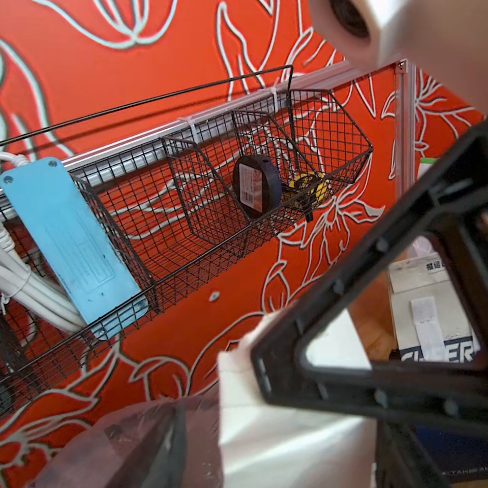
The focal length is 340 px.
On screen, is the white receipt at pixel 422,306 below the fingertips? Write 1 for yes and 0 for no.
0.

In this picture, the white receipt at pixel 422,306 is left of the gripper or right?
Right.

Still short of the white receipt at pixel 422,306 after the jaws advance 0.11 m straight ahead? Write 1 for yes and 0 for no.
1

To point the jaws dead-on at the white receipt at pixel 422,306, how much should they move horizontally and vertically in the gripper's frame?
0.153 m right, 0.142 m down.

